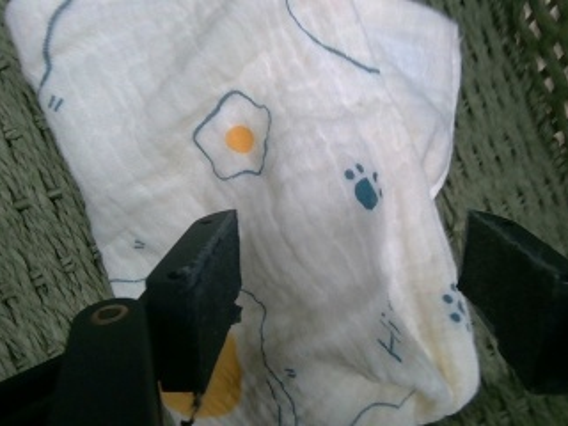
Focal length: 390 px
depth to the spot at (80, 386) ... 2.1 inches
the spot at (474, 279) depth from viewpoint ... 3.6 inches
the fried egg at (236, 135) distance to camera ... 5.2 inches
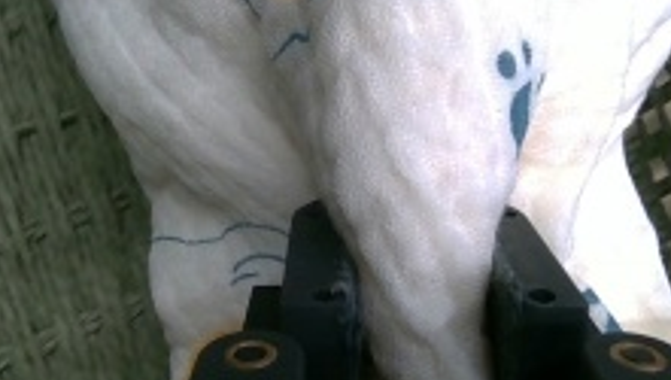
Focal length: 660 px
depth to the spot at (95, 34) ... 3.9 inches
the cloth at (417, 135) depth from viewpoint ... 3.1 inches
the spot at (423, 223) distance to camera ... 3.1 inches
